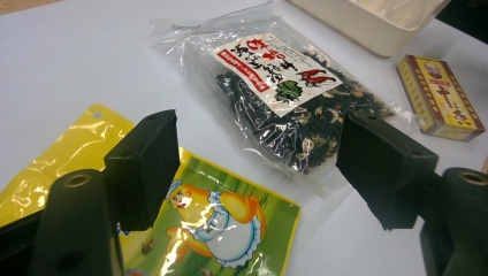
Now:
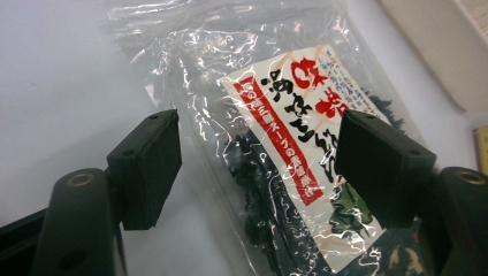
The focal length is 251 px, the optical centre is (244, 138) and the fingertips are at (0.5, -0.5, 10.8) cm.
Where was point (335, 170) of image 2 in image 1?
[276, 78]
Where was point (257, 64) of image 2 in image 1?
[227, 44]
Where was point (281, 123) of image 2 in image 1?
[243, 63]
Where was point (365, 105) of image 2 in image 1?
[296, 54]
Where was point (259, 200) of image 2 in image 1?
[235, 92]
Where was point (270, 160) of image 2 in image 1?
[238, 76]
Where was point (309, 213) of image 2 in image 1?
[262, 95]
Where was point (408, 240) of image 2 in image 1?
[327, 104]
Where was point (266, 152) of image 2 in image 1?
[236, 73]
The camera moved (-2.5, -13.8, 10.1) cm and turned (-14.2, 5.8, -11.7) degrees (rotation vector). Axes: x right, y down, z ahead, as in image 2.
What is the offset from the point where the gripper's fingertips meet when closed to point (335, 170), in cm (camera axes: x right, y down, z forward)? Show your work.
In image 1: (276, 78)
Lens distortion: small
Without the rotation = (276, 78) rotated by (14.2, -5.8, 11.7) degrees = (271, 14)
Disparity in y = 14 − 170 = -156 px
Pixels from centre = 14 − 138 = -124 px
Depth = (focal length × move down − pixels from centre × move ahead) ÷ disparity = (251 × (-13.8) − (-124) × 10.1) ÷ (-156) = (-3463.8 − (-1252.4)) ÷ (-156) = -2211.4 ÷ (-156) = 14.2 cm
Right of the camera = (x − centre x) × depth ÷ focal length = (335 − 244) × 14.2 ÷ 251 = 5.1 cm
Down from the camera = (y − centre y) × depth ÷ focal length = (170 − 138) × 14.2 ÷ 251 = 1.8 cm
Offset = (right, down, depth) − fingertips = (5.1, 1.8, 14.2) − (0.5, -0.5, 10.8) = (4.6, 2.3, 3.4) cm
Between the fingers? no
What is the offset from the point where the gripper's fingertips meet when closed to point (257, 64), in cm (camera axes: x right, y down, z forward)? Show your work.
In image 1: (227, 44)
Lens distortion: small
Without the rotation = (227, 44) rotated by (14.2, -5.8, 11.7) degrees = (227, -42)
Disparity in y = -42 − 64 = -106 px
Pixels from centre = -42 − 138 = -180 px
Depth = (focal length × move down − pixels from centre × move ahead) ÷ disparity = (251 × (-13.8) − (-180) × 10.1) ÷ (-106) = (-3463.8 − (-1818)) ÷ (-106) = -1645.8 ÷ (-106) = 15.5 cm
Right of the camera = (x − centre x) × depth ÷ focal length = (257 − 244) × 15.5 ÷ 251 = 0.8 cm
Down from the camera = (y − centre y) × depth ÷ focal length = (64 − 138) × 15.5 ÷ 251 = -4.6 cm
Offset = (right, down, depth) − fingertips = (0.8, -4.6, 15.5) − (0.5, -0.5, 10.8) = (0.3, -4.1, 4.7) cm
Between the fingers? no
